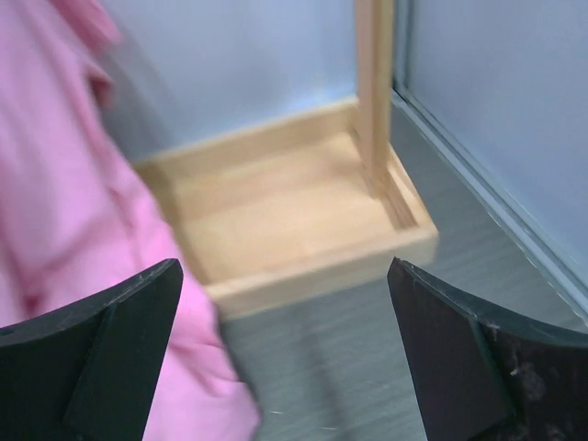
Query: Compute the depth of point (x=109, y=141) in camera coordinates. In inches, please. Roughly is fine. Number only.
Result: 15
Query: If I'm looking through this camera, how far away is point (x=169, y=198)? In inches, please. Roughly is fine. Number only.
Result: 20
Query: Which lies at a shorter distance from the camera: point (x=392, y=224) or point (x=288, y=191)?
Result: point (x=392, y=224)
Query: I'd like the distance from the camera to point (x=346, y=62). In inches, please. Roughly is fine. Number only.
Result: 22
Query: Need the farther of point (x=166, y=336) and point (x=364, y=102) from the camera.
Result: point (x=364, y=102)
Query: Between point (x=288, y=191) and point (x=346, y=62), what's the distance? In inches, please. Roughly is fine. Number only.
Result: 10
